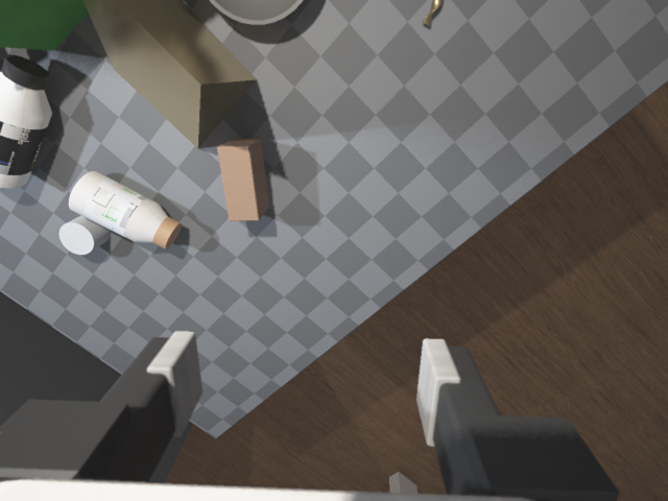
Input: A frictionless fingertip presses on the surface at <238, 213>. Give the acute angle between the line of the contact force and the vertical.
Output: 0°
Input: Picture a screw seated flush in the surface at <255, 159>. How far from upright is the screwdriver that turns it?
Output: 89°
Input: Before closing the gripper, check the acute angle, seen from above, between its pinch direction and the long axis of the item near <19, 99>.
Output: 55°
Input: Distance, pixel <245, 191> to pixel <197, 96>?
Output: 10.8 centimetres
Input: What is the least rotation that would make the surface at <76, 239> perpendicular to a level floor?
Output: 90°
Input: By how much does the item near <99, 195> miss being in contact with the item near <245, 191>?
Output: 6.0 centimetres
